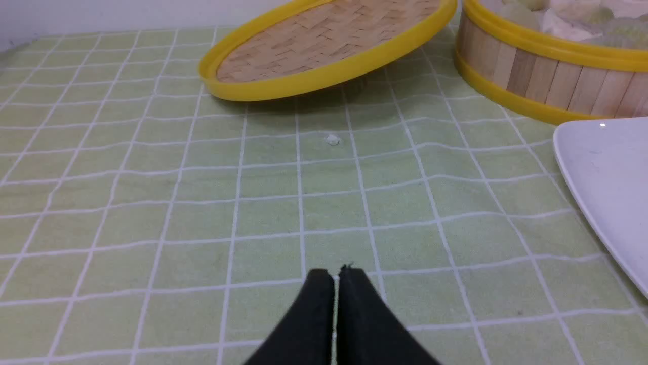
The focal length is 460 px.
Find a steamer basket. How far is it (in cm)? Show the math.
Position in the image: (547, 81)
Endpoints: (535, 118), (561, 38)
Apparent size = √((561 - 535)² + (118 - 38)²) = 84 px
True size ≈ 6.9 cm
Depth = focal length · true size / apparent size = 460 · 6.9 / 84 = 37.8 cm
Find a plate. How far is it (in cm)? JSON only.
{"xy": [602, 173], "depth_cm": 33.9}
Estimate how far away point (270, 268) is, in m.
0.294
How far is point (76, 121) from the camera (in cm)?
42.8
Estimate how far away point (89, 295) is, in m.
0.284
